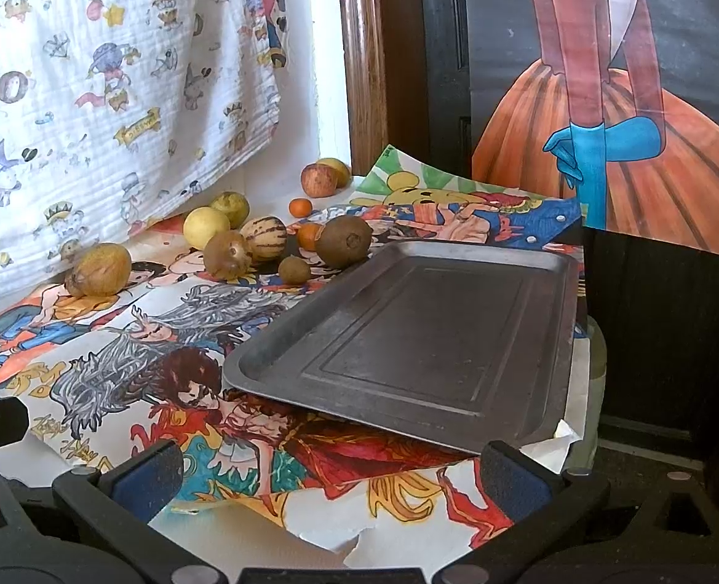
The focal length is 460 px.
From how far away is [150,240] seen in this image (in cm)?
55.1

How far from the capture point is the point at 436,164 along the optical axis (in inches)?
39.56

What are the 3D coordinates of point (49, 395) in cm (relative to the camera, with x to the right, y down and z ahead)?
(-20.0, 6.3, 24.3)

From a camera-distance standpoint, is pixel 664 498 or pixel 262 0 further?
pixel 262 0

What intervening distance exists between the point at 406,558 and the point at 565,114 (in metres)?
0.920

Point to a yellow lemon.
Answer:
(205, 225)

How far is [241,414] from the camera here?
25.3cm

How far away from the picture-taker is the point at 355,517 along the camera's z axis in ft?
0.472

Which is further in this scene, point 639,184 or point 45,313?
point 639,184

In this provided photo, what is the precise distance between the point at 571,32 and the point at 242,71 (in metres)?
0.643

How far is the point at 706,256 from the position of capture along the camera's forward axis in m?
0.776

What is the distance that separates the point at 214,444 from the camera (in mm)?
230

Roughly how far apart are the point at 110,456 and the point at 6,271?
299mm

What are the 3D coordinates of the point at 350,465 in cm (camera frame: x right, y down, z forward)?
(-0.4, 8.4, 21.2)

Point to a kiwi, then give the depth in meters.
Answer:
(343, 241), 0.435 meters

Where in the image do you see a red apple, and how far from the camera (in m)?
(318, 179), 0.753 m

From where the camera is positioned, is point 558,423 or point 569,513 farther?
point 558,423

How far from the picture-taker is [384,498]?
15.0 centimetres

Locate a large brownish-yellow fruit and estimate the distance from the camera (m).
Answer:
(102, 268), 0.397 m

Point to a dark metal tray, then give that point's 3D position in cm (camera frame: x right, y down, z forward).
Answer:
[425, 335], at (4.8, 3.1, 32.9)

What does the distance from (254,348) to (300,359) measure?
0.105 ft

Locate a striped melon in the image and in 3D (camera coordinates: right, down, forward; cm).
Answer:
(263, 230), at (-9.8, -6.4, 46.4)

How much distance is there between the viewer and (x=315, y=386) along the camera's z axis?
10.91 inches
